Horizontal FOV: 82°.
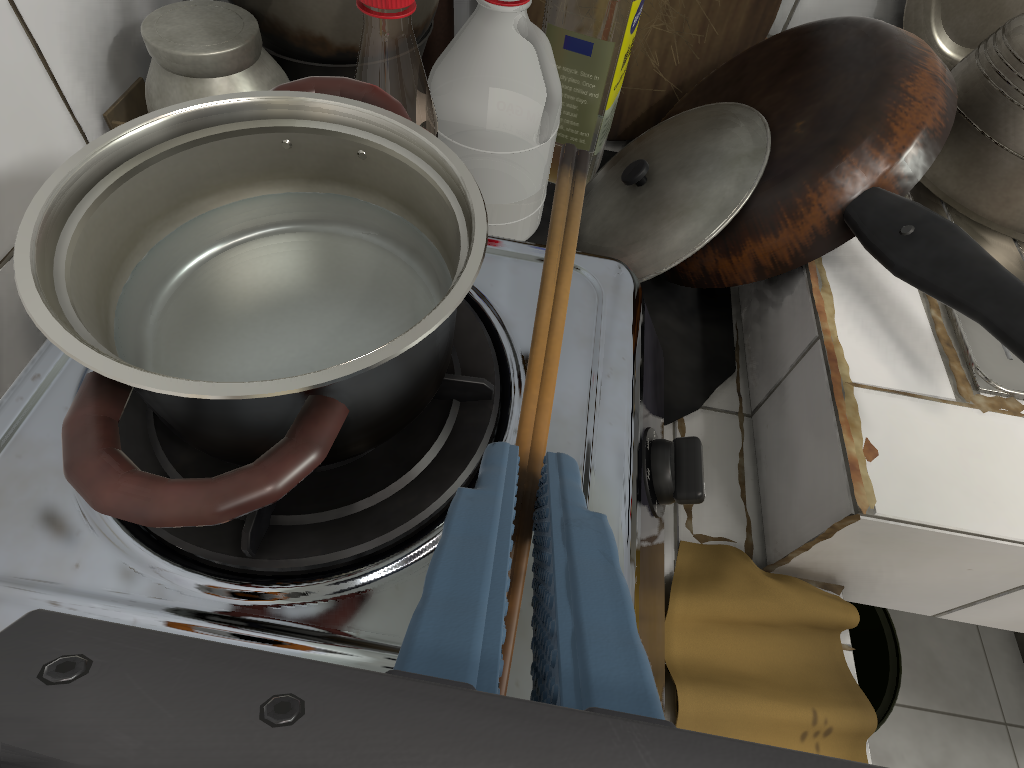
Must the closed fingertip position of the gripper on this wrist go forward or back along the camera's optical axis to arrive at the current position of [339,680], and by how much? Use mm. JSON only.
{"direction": "back", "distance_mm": 136}

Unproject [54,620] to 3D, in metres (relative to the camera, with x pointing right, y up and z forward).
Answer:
(-0.055, -0.028, 0.071)

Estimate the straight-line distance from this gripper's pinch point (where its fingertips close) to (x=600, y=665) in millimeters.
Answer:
110

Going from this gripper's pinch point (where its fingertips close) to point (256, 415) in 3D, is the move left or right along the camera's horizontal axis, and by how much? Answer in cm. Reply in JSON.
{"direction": "left", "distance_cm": 10.3}

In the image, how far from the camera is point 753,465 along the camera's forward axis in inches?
17.45

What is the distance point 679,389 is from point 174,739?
1.471 ft

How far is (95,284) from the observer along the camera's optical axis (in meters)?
0.258

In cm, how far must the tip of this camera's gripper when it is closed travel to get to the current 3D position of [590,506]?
11.2

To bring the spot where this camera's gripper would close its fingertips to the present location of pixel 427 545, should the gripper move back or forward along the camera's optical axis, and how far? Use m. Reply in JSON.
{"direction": "forward", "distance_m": 0.082}

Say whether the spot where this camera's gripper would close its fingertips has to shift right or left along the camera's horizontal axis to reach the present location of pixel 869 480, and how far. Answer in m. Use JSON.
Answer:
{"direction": "right", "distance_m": 0.191}

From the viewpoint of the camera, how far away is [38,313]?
0.206 metres

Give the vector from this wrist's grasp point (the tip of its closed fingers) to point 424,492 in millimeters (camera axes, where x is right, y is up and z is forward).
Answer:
(-50, -22, 95)

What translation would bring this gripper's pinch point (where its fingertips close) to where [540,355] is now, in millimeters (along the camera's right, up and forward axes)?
(6, 45, 34)

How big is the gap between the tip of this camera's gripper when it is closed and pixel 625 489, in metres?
0.128

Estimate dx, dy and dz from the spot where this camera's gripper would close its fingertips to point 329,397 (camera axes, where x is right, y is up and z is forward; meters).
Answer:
(-0.073, 0.028, 0.013)

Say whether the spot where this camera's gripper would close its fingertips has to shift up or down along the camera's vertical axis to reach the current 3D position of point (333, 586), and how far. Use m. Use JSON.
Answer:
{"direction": "down", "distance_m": 0.060}

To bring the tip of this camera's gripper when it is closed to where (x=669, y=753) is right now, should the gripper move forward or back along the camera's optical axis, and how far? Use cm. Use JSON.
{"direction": "back", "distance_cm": 13.7}

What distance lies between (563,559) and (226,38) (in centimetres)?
41.3

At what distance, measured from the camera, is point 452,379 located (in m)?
0.320

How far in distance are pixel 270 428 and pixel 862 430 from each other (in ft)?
1.043
